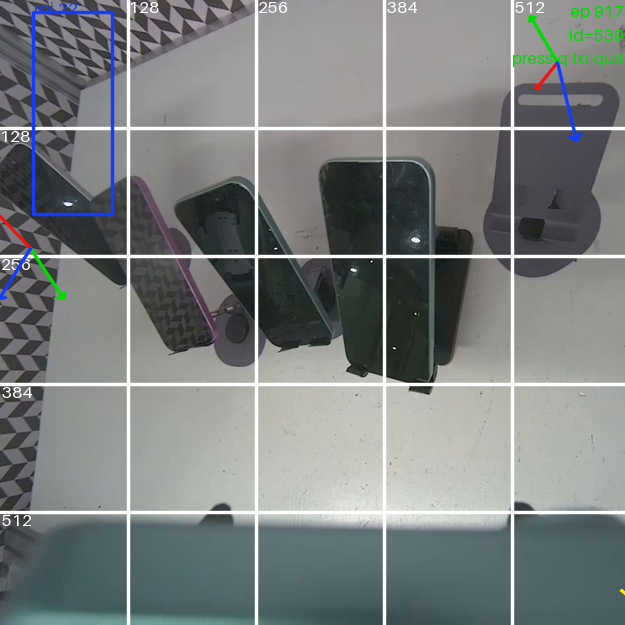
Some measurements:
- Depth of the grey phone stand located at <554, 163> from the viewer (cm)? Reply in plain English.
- Around 20.9 cm.
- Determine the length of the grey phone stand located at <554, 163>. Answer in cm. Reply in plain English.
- That's around 13.4 cm.
